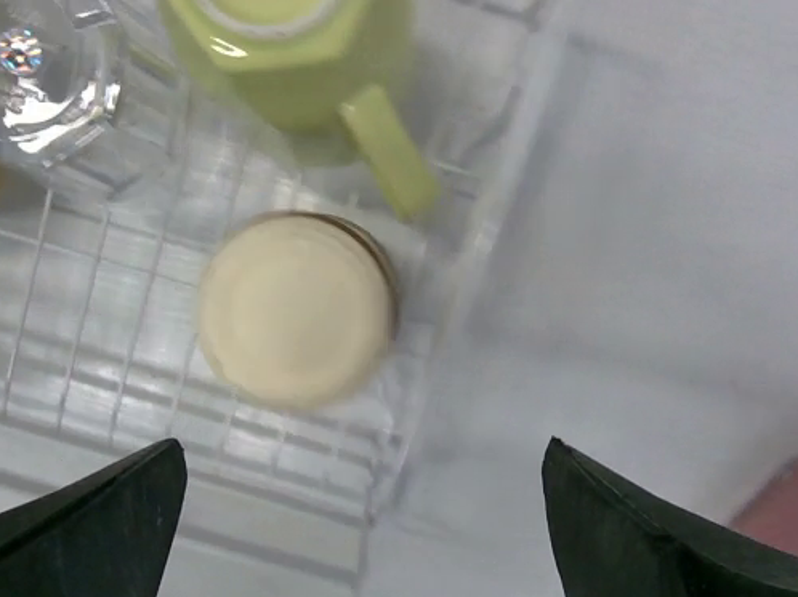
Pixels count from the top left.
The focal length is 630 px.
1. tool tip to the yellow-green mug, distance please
Approx. 11 cm.
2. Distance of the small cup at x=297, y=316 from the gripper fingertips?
Approx. 7 cm.
